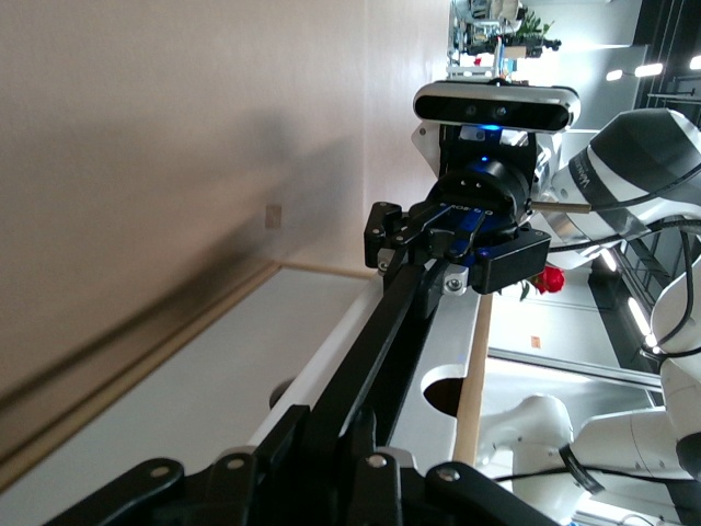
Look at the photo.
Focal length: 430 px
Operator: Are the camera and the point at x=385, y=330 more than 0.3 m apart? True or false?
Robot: false
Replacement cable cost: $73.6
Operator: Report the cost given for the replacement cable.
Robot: $73.6
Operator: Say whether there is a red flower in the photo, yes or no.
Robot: Yes, there is a red flower in view.
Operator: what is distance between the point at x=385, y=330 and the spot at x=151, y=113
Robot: roughly 0.19 m
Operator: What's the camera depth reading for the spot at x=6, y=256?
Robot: roughly 0.18 m
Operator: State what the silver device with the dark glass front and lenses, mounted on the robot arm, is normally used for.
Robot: It is a camera, normally used to capture images of what is in front of it.
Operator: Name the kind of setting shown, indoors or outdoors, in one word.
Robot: Indoors
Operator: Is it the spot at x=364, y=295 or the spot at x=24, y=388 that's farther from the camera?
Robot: the spot at x=364, y=295
